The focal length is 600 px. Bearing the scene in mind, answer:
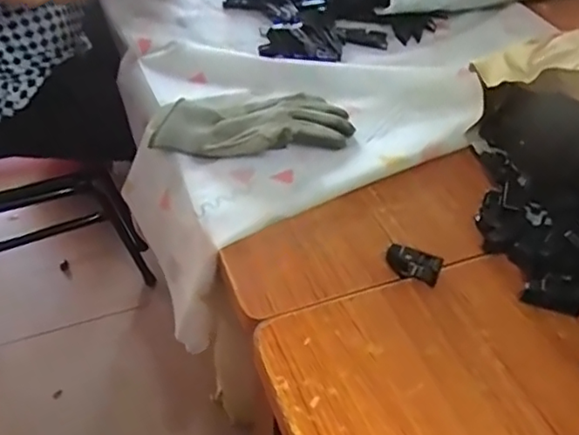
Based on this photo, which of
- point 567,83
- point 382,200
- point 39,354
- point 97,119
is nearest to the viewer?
point 567,83

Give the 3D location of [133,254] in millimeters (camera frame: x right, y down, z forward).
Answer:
(-313, 74, 1203)

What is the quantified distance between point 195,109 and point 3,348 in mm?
742

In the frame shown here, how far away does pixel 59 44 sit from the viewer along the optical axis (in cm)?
93.5

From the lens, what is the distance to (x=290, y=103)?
681 mm

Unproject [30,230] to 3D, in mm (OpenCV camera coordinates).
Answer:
(-463, 23, 1067)

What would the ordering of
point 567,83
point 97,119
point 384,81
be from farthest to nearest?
1. point 97,119
2. point 384,81
3. point 567,83

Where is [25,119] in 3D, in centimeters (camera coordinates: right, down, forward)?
(-40.4, -15.0, 90.9)

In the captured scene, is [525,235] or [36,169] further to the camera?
[36,169]

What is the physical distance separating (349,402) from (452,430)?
0.076 m

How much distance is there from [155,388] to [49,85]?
570 millimetres

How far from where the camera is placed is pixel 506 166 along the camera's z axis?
2.039ft

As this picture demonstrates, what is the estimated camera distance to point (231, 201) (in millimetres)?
602

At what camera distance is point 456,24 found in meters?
0.894

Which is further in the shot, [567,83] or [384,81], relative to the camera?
[384,81]

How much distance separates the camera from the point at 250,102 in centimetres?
71.4

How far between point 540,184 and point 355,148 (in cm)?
19.3

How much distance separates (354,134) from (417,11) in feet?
0.993

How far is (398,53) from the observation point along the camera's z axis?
0.819m

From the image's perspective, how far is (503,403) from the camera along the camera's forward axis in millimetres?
460

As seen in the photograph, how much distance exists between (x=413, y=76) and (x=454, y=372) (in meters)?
0.424

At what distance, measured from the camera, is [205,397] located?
1071mm

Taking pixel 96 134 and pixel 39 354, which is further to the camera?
pixel 39 354
